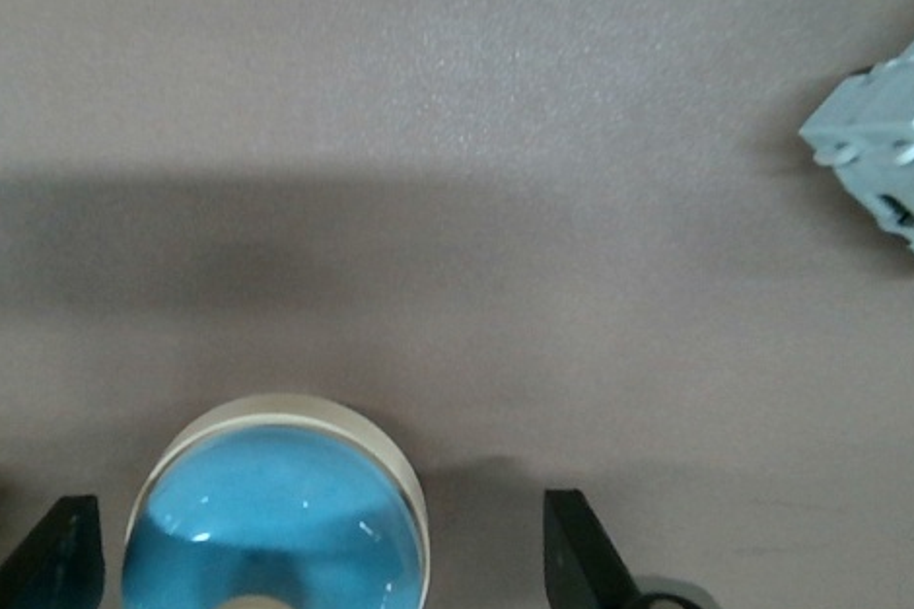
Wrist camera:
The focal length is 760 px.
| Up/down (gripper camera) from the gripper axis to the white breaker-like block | up |
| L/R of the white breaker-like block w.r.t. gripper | right |
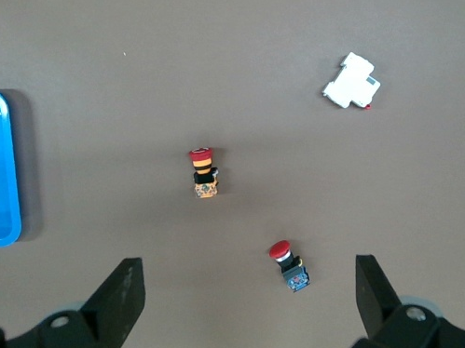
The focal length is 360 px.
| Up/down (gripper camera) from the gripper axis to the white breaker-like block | up |
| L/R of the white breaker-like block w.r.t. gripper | right |
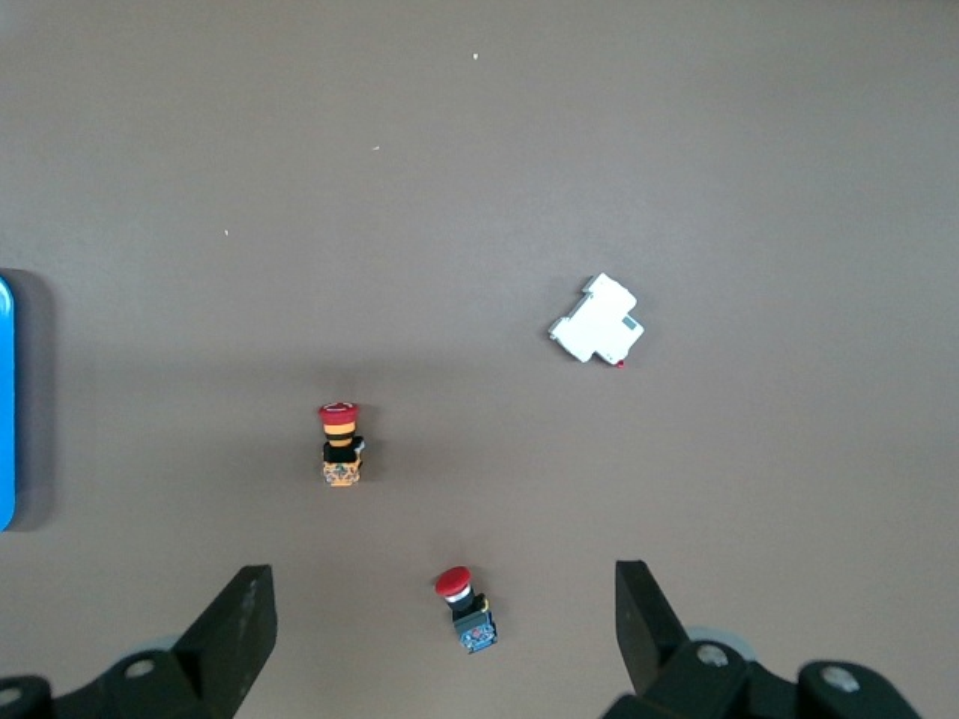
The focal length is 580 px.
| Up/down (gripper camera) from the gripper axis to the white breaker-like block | up |
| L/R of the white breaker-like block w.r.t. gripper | right |
